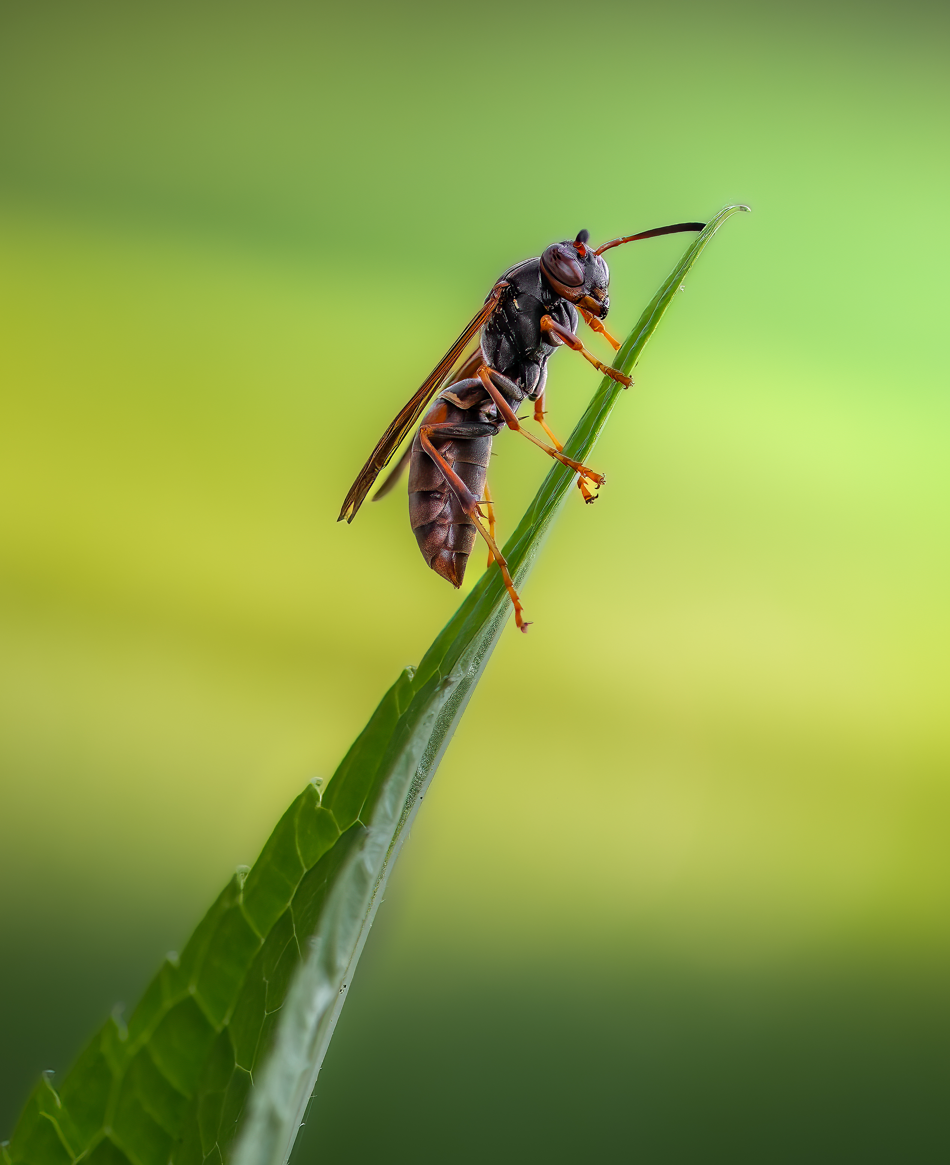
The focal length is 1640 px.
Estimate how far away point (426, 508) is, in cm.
8.1
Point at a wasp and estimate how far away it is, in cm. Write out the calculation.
Pixel: (494, 401)
Endpoints: (417, 541), (589, 233)
Size in the image = √((589 - 417)² + (541 - 233)²) = 353 px
Physical size ≈ 1.8 cm
Depth = focal length × physical size / size in the image = 1640 × 1.8 / 353 = 8.4 cm
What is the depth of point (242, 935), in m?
0.047
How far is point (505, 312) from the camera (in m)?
0.082
